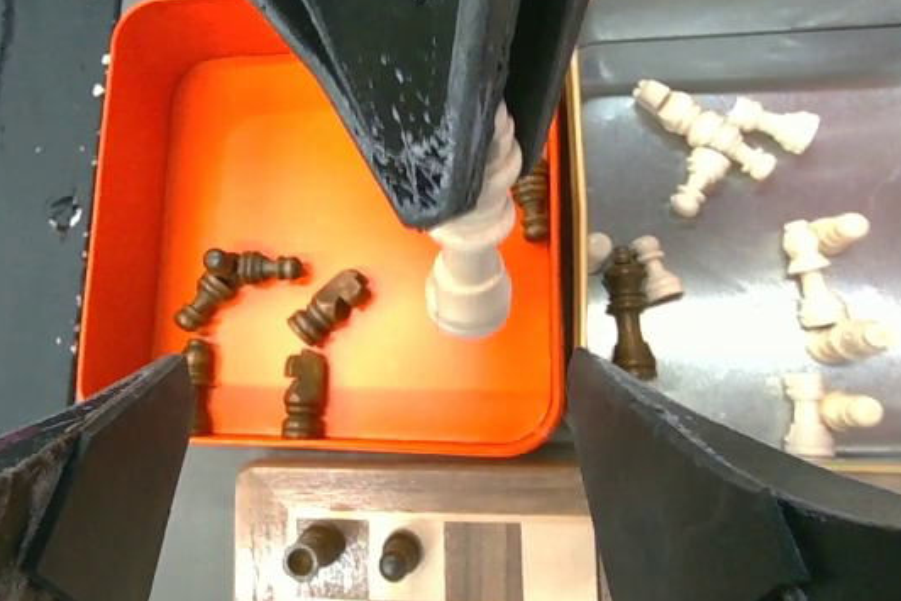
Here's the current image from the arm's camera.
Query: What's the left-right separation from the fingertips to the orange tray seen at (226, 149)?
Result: Left: 79 millimeters.
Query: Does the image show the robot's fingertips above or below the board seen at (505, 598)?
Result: Above.
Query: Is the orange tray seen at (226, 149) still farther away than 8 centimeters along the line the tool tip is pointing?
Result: Yes.
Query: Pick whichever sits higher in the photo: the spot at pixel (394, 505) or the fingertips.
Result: The fingertips.
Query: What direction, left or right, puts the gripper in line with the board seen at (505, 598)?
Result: Right.
